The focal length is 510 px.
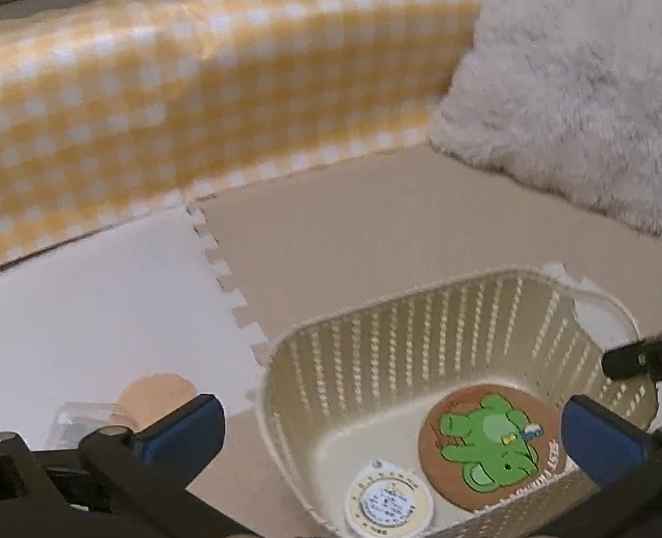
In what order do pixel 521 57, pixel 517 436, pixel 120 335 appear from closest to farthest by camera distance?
pixel 517 436
pixel 120 335
pixel 521 57

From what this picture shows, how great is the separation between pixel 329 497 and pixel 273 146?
16.39 inches

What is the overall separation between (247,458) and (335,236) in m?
0.254

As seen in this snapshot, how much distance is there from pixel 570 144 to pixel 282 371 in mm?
409

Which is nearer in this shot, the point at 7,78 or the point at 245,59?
the point at 7,78

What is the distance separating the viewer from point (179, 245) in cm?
51.5

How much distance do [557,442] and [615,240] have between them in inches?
11.28

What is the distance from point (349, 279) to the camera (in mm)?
460

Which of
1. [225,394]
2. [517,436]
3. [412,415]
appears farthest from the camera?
[225,394]

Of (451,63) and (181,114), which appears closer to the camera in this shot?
(181,114)

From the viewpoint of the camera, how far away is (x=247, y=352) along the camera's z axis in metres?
0.399

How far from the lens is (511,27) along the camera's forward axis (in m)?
0.517

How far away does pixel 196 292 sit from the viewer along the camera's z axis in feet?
1.508

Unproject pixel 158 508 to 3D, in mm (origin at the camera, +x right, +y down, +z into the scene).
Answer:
(-28, 37, 71)

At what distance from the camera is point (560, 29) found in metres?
0.471

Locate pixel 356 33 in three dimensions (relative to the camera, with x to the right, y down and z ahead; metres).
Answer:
(0.022, -0.257, 0.520)

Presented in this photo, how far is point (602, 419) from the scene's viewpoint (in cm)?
10.8

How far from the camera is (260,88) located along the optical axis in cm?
51.9

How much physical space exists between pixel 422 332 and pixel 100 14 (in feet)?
1.521

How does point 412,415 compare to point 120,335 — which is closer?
point 412,415

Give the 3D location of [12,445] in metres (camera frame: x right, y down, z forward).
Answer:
(-0.065, 0.034, 0.085)

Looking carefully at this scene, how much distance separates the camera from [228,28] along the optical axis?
1.523 ft

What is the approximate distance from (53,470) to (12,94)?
0.450 m
